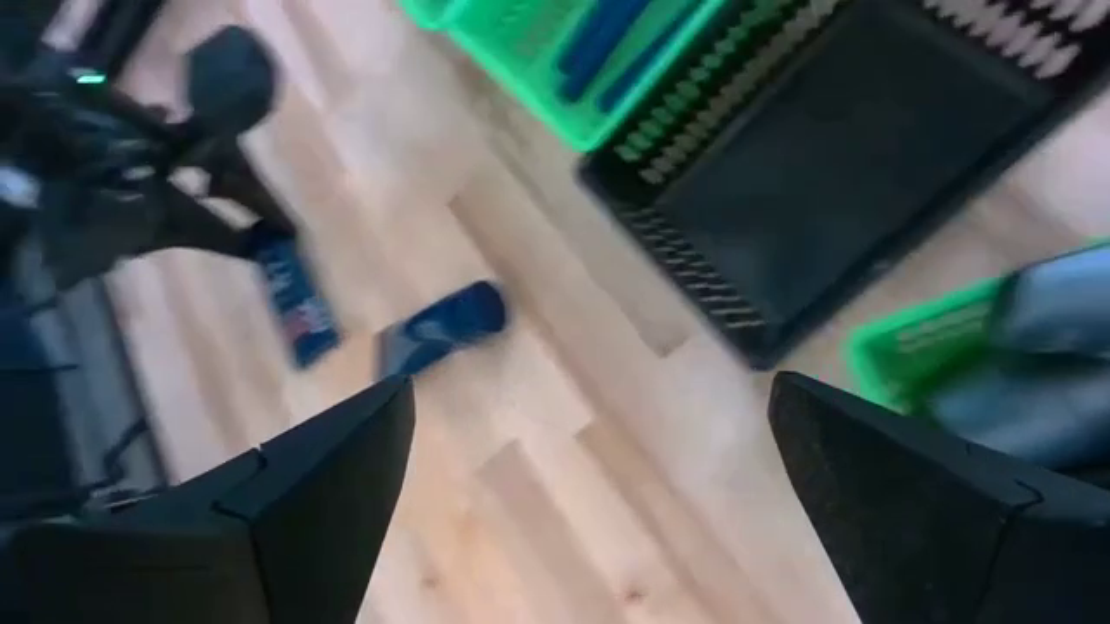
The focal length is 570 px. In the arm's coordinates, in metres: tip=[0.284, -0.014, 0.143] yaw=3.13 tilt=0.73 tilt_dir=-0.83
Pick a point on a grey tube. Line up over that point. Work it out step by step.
Grey tube: at (1050, 330)
Where the gripper would land: (763, 399)
Gap right in the picture ≈ 0.083 m
Gap up in the picture ≈ 0.018 m
Picture right, in the arm's axes = (cos(yaw), sin(yaw)) = (cos(3.13), sin(3.13)) = (-1.000, 0.012)
Picture up, in the arm's axes = (-sin(yaw), cos(yaw)) = (-0.012, -1.000)
Move = gap right × picture right + gap up × picture up = 0.083 × (-1.000, 0.012) + 0.018 × (-0.012, -1.000) = (-0.083, -0.017) m
Target = tip + move = (0.284, -0.014) + (-0.083, -0.017) = (0.201, -0.031) m
Distance to move = √((-0.083)² + (-0.017)²) = 0.085 m
Already lined up (within 0.02 m)? 0.085 ≥ 0.02, so no
